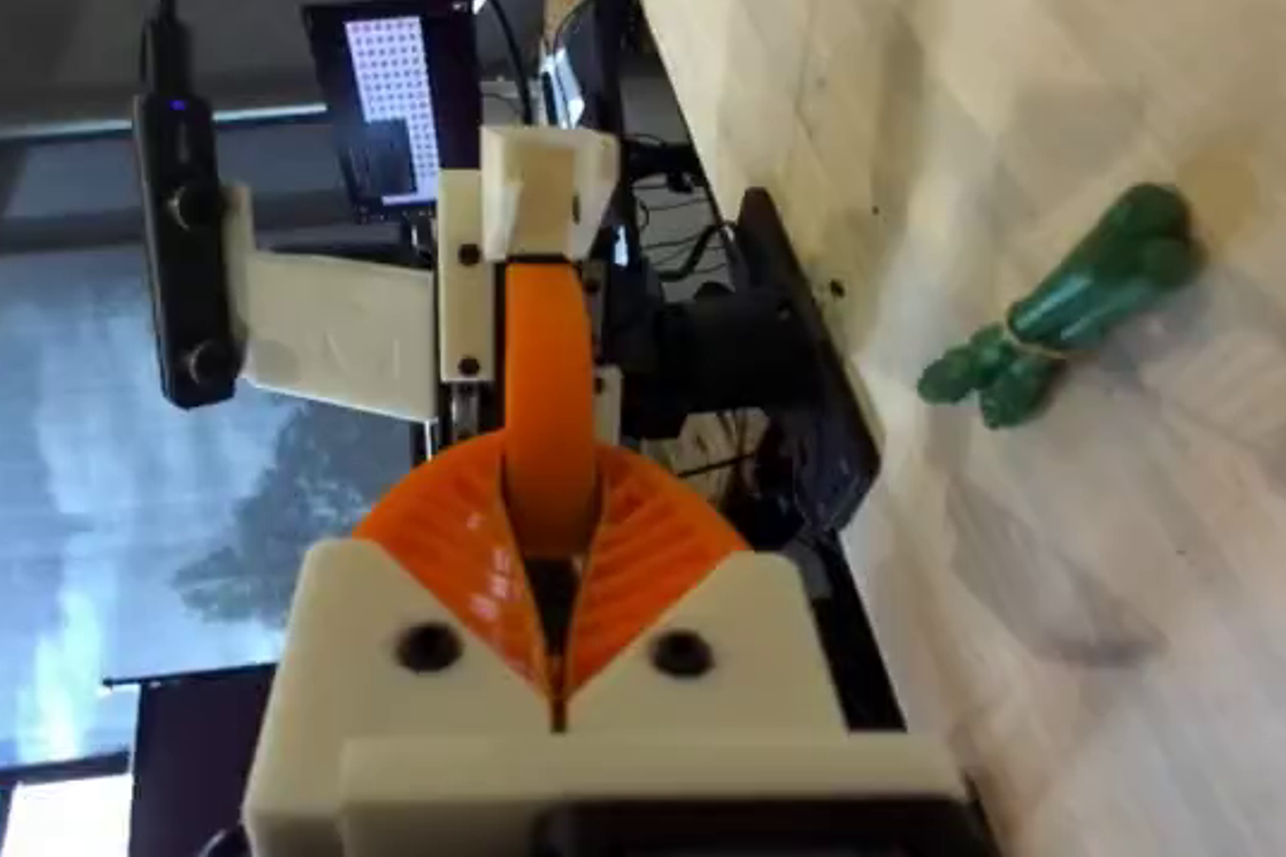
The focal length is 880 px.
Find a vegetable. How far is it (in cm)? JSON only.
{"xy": [1064, 295], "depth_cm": 24.0}
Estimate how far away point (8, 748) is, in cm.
210.4
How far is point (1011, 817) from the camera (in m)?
0.33
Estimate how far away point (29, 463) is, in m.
2.45
